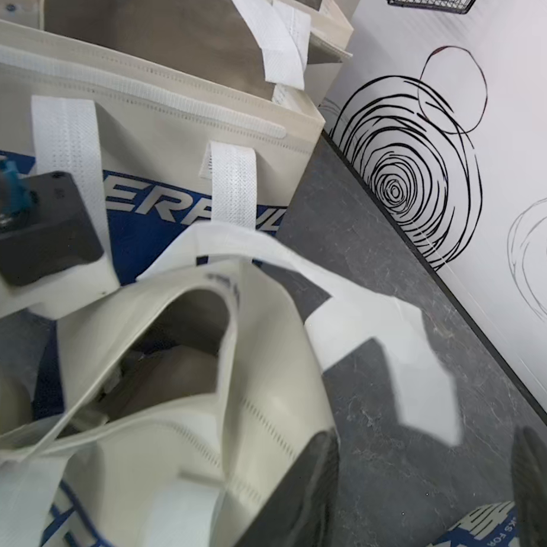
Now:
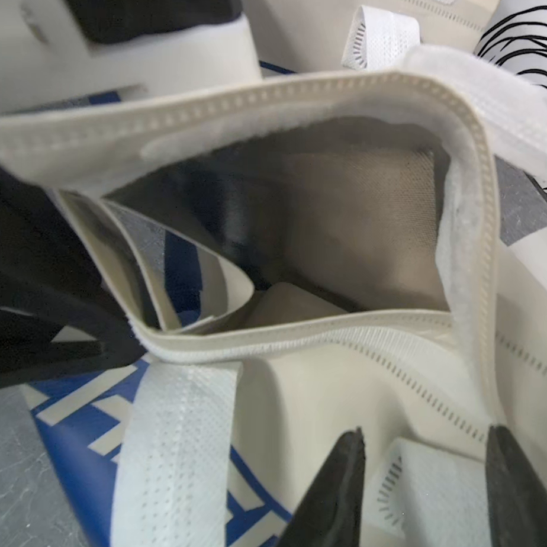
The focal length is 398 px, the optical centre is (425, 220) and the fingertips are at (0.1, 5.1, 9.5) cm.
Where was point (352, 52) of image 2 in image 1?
[206, 170]
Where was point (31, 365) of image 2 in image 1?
out of view
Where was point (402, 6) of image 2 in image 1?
[244, 139]
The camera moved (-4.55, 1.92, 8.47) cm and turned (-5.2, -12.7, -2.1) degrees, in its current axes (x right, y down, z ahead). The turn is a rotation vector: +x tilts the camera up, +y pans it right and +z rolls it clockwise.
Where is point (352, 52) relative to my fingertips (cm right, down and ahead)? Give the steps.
Match in image 1: (206, 170)
Lens distortion: small, but non-square pixels can throw off triangulation
Depth by eye ≈ 20.6 cm
Right of the camera ≈ -3.8 cm
Down from the camera ≈ -8.1 cm
From the fingertips = (right, down, depth) - fingertips = (-3.8, -8.1, 20.6) - (0.1, 5.1, 9.5) = (-3.9, -13.2, 11.1) cm
Is that point where the fingertips would close? no
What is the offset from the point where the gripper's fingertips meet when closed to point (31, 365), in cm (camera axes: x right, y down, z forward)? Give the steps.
Match in image 1: out of view, so can't triangulate
Depth by eye ≈ 12.2 cm
Right of the camera ≈ -12.1 cm
Down from the camera ≈ 4.2 cm
From the fingertips = (right, down, depth) - fingertips = (-12.1, 4.2, 12.2) - (0.1, 5.1, 9.5) = (-12.2, -0.9, 2.7) cm
Is that point where the fingertips would close? no
